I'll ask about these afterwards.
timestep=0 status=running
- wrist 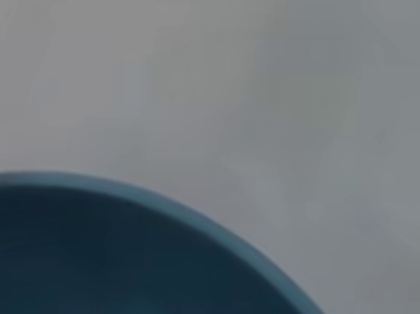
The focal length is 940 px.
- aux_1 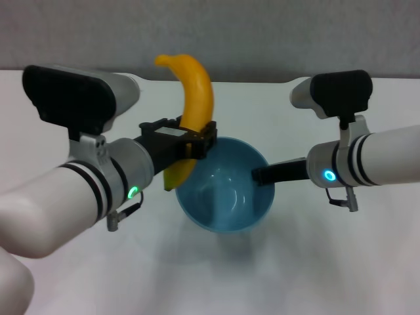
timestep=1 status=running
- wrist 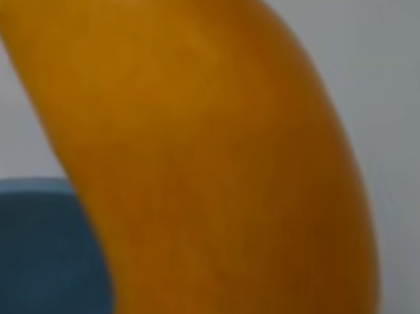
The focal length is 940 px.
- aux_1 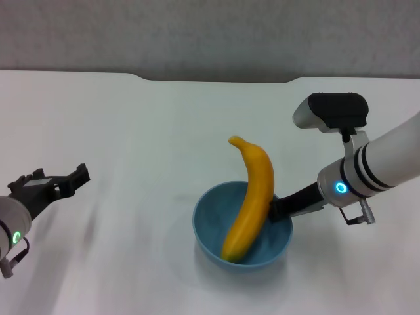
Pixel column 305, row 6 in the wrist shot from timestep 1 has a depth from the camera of 0.263 meters.
